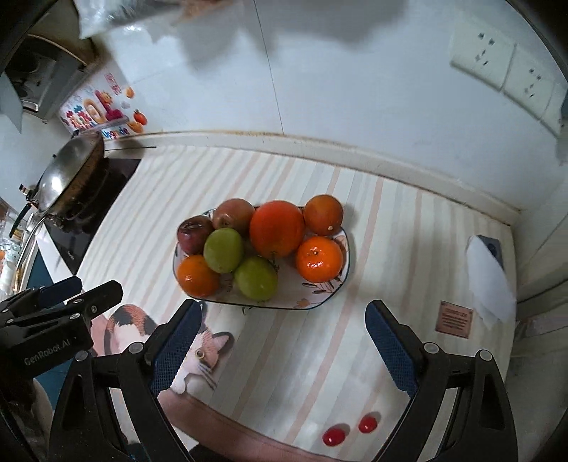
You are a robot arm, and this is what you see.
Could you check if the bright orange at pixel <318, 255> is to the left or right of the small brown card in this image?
left
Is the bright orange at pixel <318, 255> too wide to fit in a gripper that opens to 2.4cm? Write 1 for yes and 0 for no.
1
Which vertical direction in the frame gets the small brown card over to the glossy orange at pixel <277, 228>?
up
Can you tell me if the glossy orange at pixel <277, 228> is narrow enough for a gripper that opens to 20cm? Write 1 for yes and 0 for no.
1
